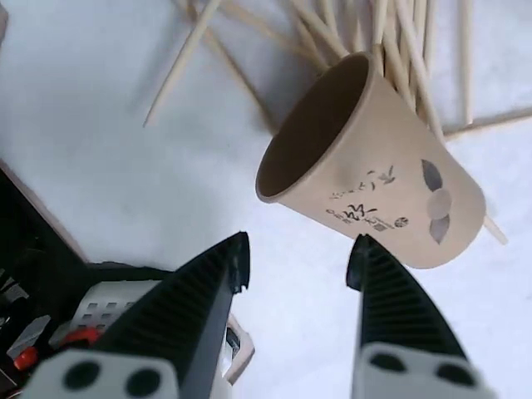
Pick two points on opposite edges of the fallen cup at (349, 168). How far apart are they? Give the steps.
Real size: about 9.7 cm
Opposite edges: (296, 104), (431, 268)
Size in the image = sqrt((431 - 296)^2 + (268 - 104)^2) = 212 px
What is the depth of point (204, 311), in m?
0.095
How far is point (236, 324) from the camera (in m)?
0.245
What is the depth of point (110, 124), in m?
0.200
